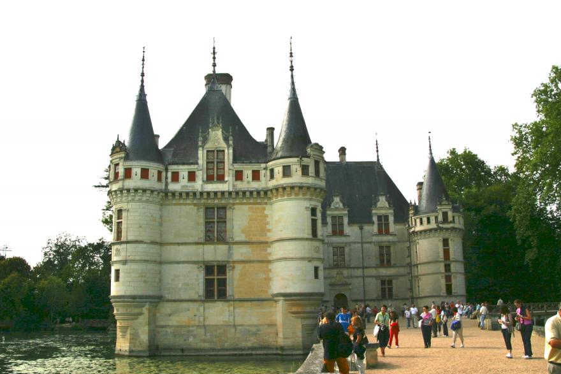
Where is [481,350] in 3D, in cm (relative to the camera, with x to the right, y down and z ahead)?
(600, 487, 1710)

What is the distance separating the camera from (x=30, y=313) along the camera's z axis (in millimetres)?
52914

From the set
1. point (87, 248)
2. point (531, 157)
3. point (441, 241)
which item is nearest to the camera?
point (531, 157)

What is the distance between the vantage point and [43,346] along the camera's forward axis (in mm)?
32516

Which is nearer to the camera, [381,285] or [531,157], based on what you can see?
[531,157]

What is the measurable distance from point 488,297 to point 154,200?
90.8 ft

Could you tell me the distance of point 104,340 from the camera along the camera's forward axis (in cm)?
3755

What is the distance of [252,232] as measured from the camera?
26609mm

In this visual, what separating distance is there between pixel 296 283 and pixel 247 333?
10.7ft

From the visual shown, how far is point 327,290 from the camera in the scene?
134ft

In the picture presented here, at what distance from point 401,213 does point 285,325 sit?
20.5 m

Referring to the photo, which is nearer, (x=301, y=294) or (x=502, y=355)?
(x=502, y=355)

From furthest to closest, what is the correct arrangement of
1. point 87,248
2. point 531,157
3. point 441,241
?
point 87,248, point 441,241, point 531,157

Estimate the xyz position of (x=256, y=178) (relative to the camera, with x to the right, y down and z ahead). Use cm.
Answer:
(-113, -42, 2700)

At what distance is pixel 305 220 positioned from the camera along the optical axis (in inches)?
1018

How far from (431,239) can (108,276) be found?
29.4 m

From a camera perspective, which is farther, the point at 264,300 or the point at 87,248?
the point at 87,248

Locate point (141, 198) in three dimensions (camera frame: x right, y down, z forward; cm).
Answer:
(-628, 52, 2581)

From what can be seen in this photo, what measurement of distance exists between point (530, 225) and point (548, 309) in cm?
600

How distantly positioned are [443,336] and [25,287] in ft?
137

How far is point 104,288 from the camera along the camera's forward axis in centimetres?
5221

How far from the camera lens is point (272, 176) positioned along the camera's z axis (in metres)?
26.8

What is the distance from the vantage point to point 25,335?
45.6m
